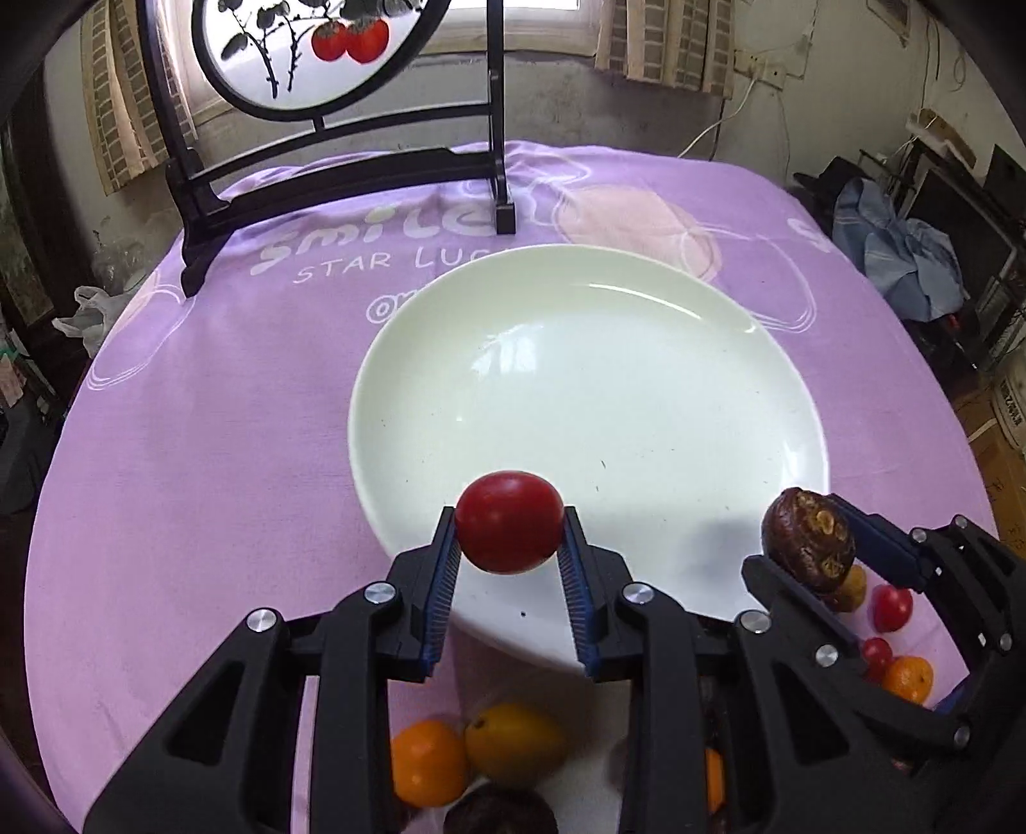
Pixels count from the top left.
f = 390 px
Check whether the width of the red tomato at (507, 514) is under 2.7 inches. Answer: yes
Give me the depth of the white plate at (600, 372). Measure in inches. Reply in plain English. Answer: In this image, the depth of the white plate at (600, 372) is roughly 8.9 inches.
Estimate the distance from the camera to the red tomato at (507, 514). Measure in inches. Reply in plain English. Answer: The distance from the camera to the red tomato at (507, 514) is 4.1 inches.
